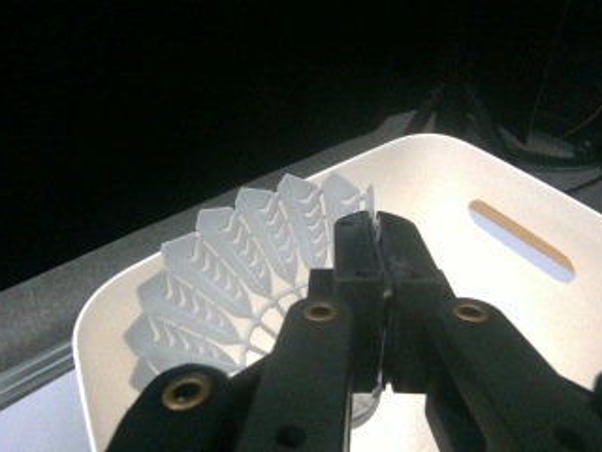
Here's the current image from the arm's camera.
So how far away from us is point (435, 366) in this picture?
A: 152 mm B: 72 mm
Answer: B
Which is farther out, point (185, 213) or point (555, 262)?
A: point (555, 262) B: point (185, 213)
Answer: B
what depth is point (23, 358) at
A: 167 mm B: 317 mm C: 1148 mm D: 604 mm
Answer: C
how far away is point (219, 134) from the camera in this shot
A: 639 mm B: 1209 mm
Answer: B
